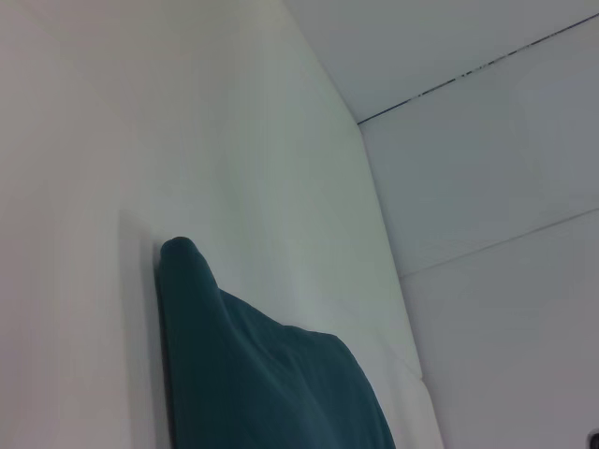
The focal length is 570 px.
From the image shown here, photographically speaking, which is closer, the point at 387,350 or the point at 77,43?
the point at 77,43

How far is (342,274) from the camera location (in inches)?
27.93

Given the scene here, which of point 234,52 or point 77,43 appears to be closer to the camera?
point 77,43

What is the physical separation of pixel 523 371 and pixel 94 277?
2.505 feet

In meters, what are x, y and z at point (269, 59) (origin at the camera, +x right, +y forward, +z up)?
(-0.032, 0.767, 0.226)

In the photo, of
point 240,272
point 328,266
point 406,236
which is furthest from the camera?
point 406,236

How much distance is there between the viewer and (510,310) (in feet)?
3.05

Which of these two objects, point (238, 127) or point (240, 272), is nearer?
point (240, 272)

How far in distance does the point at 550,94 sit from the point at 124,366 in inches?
39.82

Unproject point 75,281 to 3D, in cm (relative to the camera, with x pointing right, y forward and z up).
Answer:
(-10.5, 27.8, -2.6)

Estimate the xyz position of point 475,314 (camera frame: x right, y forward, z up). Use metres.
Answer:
(0.302, 0.951, -0.144)

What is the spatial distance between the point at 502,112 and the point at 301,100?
18.05 inches

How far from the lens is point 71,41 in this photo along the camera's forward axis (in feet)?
1.16

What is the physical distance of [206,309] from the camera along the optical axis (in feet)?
1.08

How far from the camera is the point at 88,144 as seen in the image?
329 mm

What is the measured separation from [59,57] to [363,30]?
801mm

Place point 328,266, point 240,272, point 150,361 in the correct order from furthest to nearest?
point 328,266, point 240,272, point 150,361

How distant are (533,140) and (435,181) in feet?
0.60

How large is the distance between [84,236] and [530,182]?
0.89 m

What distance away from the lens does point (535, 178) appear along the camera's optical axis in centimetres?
101.0

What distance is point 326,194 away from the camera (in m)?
0.78

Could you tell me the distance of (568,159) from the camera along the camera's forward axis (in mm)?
998

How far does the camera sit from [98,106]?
0.35 metres
